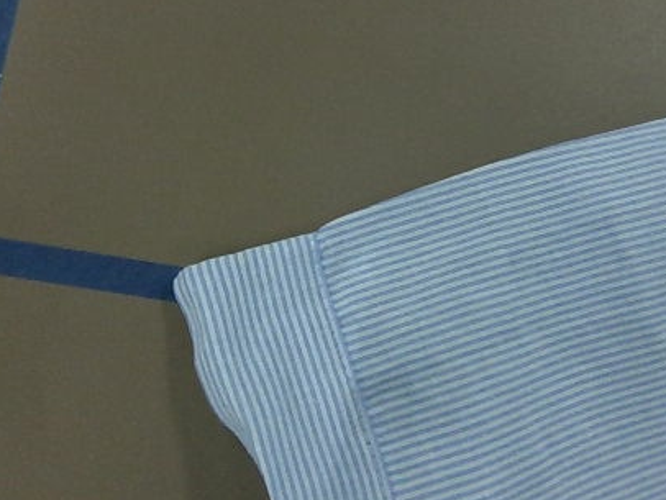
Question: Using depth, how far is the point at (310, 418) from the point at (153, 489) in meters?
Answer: roughly 0.046 meters

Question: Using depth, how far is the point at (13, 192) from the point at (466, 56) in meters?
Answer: roughly 0.138 meters

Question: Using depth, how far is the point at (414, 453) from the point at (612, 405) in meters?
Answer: roughly 0.061 meters

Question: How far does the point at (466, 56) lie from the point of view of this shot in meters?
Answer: roughly 0.233 meters

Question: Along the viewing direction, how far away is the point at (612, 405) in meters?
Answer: roughly 0.223 meters

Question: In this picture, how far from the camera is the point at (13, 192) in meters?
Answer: roughly 0.209 meters

